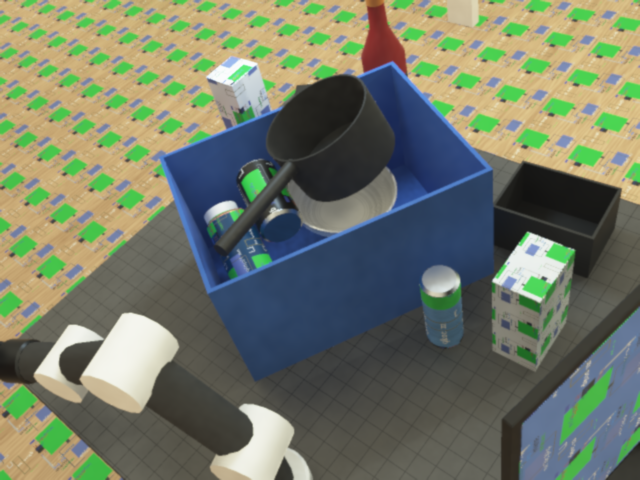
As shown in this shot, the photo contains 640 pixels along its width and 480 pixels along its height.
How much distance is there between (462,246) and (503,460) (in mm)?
546

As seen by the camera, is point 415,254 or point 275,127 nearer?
point 415,254

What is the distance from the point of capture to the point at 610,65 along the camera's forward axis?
2570 mm

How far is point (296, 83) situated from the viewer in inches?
114.18

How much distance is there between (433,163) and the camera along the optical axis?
1.076m

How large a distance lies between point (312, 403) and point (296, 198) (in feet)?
1.052

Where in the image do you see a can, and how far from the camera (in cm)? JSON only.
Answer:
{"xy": [279, 211], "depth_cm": 94.8}

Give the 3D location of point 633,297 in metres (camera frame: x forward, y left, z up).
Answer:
(0.435, -0.203, -0.037)

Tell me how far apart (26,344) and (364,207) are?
53.7 centimetres

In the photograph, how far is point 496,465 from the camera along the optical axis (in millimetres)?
844

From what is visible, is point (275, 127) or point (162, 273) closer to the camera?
point (275, 127)

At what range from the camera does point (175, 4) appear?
141.70 inches

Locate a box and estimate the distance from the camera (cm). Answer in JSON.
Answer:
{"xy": [531, 299], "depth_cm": 80.4}

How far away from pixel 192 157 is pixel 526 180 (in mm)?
533

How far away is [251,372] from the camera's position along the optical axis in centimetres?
97.5

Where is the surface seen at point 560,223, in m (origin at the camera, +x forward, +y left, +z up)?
(1.071, -0.383, 0.026)

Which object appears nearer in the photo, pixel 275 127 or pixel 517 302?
pixel 517 302

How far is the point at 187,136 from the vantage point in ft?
9.200

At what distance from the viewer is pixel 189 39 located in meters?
3.327
